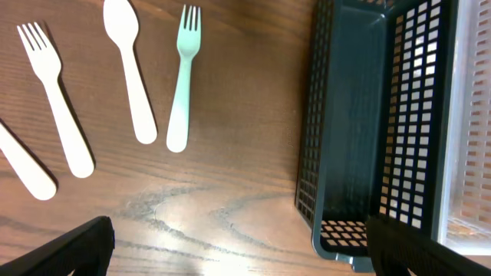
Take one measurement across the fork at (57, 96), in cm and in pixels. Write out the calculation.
Real span ≈ 16.8 cm
Edges: (30, 23), (87, 175)
Span in the image = √((87 − 30)² + (175 − 23)²) = 162 px
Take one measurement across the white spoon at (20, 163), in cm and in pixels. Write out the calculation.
Real span ≈ 2.2 cm
Edges: (14, 170), (30, 155)
Span in the image = √((30 − 14)² + (170 − 155)²) = 22 px
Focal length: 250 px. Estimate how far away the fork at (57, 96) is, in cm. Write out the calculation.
Distance from the camera = focal length × real span / span in the image = 250 × 16.8 / 162 = 25.9 cm
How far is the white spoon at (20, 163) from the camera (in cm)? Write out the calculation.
Distance from the camera = focal length × real span / span in the image = 250 × 2.2 / 22 = 25.0 cm
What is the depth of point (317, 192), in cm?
22.3
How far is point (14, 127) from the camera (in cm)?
25.5
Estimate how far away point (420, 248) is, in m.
0.068
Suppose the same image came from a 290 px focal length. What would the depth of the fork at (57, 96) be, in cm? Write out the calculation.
Distance from the camera = focal length × real span / span in the image = 290 × 16.8 / 162 = 30.1 cm
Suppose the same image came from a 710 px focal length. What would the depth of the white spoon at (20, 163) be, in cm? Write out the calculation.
Distance from the camera = focal length × real span / span in the image = 710 × 2.2 / 22 = 71.0 cm
